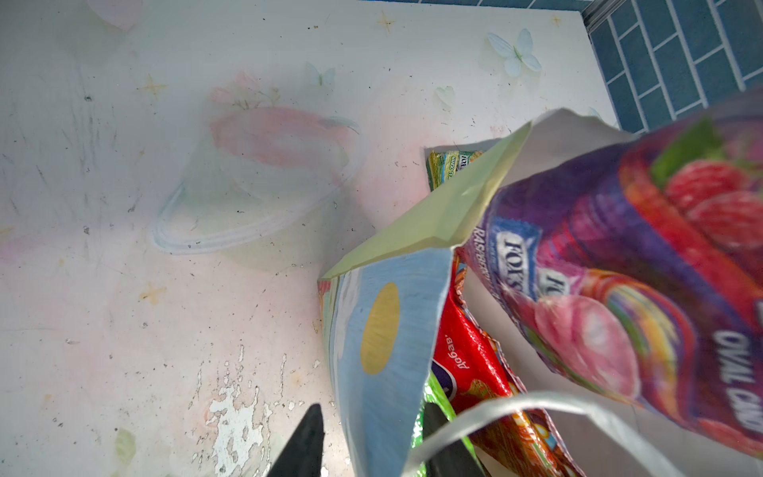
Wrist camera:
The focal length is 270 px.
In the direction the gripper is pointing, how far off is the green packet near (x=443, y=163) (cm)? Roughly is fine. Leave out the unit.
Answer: 31
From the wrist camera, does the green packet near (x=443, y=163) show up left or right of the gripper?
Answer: right
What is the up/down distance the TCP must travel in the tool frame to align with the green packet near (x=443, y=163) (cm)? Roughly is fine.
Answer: up: 3
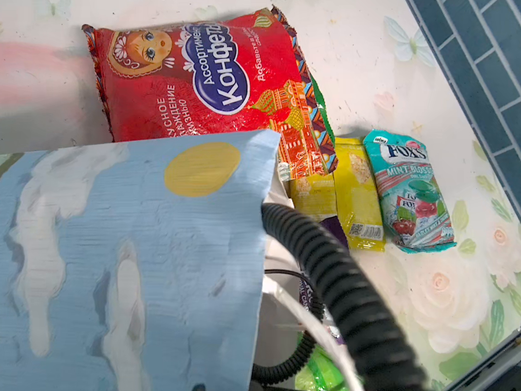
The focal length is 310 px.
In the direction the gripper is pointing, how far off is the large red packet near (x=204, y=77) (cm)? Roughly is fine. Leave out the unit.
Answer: 27
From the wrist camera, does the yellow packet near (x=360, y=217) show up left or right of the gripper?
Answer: right
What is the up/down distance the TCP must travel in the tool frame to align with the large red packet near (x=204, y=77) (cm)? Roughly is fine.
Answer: up: 6
